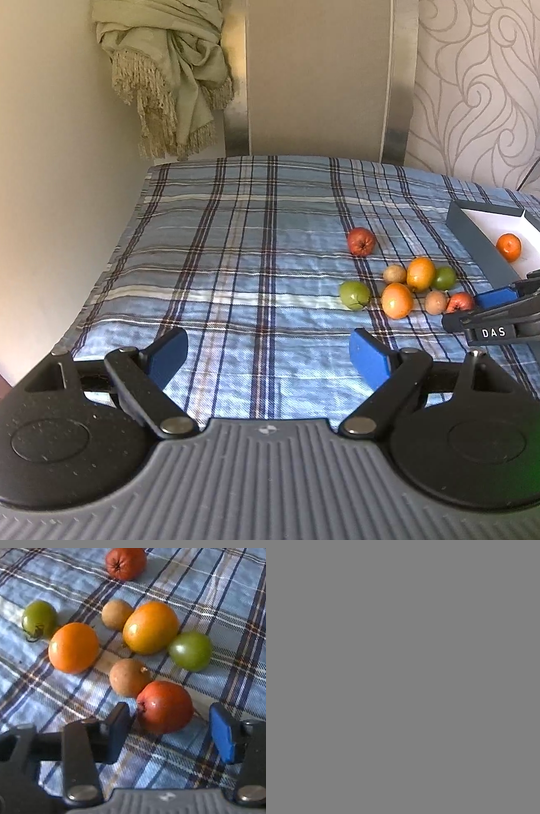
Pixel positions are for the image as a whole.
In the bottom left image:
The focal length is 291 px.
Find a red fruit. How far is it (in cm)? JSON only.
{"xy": [165, 707], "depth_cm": 14.8}
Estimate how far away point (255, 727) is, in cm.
8.9
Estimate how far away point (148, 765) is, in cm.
14.7
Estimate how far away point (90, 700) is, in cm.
17.5
